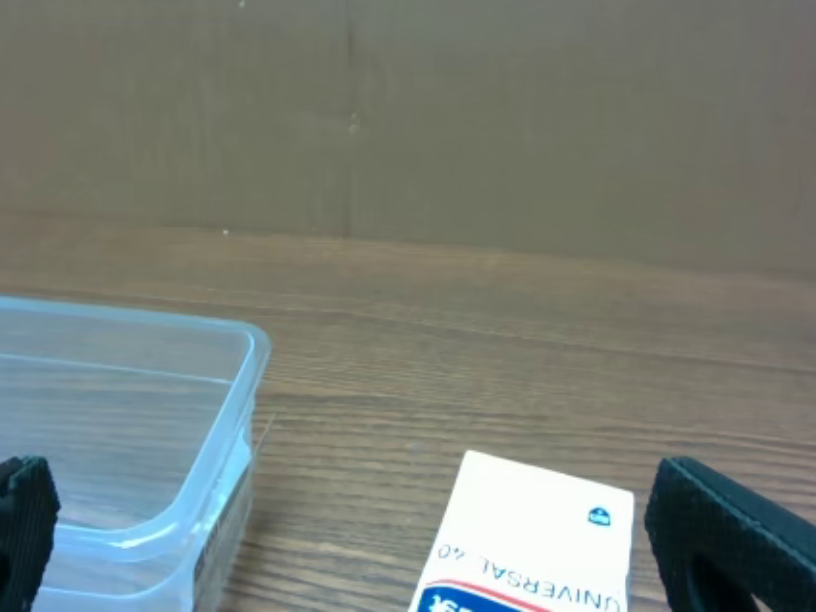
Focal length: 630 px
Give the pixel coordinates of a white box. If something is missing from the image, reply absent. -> <532, 539>
